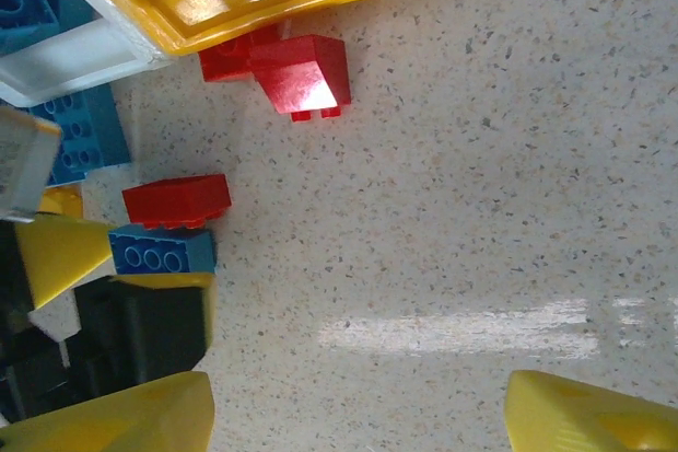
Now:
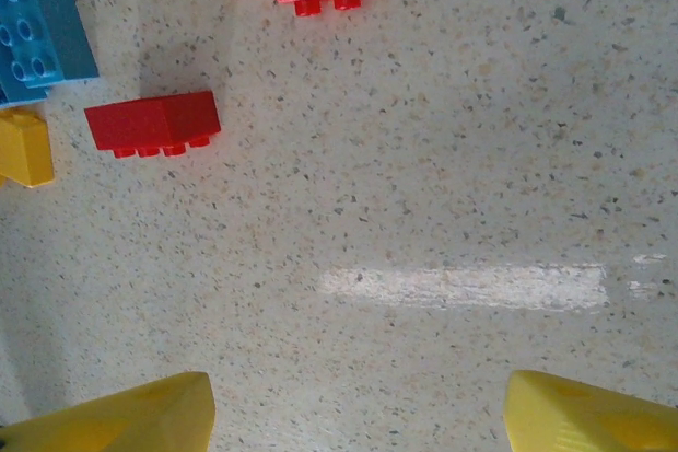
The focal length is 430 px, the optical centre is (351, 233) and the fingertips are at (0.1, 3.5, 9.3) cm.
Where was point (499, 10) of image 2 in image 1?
[443, 119]
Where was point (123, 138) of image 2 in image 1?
[151, 212]
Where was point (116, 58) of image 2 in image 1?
[146, 147]
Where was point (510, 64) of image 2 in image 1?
[454, 156]
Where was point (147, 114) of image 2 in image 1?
[174, 195]
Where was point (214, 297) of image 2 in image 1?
[223, 345]
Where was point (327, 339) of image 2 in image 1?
[322, 380]
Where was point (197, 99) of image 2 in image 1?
[212, 180]
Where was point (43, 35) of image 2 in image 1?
[90, 132]
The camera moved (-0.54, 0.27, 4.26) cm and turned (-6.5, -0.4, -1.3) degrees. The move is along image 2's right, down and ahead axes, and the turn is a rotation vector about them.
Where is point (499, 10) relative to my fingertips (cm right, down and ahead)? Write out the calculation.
Same point in image 1: (443, 119)
Lens distortion: small
With the camera's turn undone = (443, 119) rotated by (6.5, 0.4, 1.3) degrees = (453, 67)
Disparity in y = 67 - 10 = 57 px
Pixels from centre = 67 - 233 = -166 px
Depth = (focal length × move down - pixels from centre × move ahead) / disparity = (430 × 0.27 - (-166) × 4.26) / 57 = (116.1 - (-707.16)) / 57 = 823.26 / 57 = 14.4 cm
Right of the camera = (x - centre x) × depth / focal length = (499 - 351) × 14.4 / 430 = 5.0 cm
Down from the camera = (y - centre y) × depth / focal length = (10 - 233) × 14.4 / 430 = -7.5 cm
From the fingertips = (right, down, depth) - fingertips = (5.0, -7.5, 14.4) - (0.1, 3.5, 9.3) = (4.9, -11.0, 5.1) cm
If I closed now, would that point be between the fingertips? no
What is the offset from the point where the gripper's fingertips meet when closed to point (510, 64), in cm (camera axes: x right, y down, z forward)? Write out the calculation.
Same point in image 1: (454, 156)
Lens distortion: small
With the camera's turn undone = (454, 156) rotated by (6.5, 0.4, 1.3) degrees = (462, 107)
Disparity in x = 462 - 510 = -48 px
Pixels from centre = 462 - 351 = 111 px
Depth = (focal length × move right - pixels from centre × move ahead) / disparity = (430 × (-0.54) - 111 × 4.26) / (-48) = (-232.2 - 472.86) / (-48) = -705.06 / (-48) = 14.7 cm
Right of the camera = (x - centre x) × depth / focal length = (510 - 351) × 14.7 / 430 = 5.4 cm
Down from the camera = (y - centre y) × depth / focal length = (64 - 233) × 14.7 / 430 = -5.8 cm
From the fingertips = (right, down, depth) - fingertips = (5.4, -5.8, 14.7) - (0.1, 3.5, 9.3) = (5.3, -9.3, 5.4) cm
If I closed now, would that point be between the fingertips? no
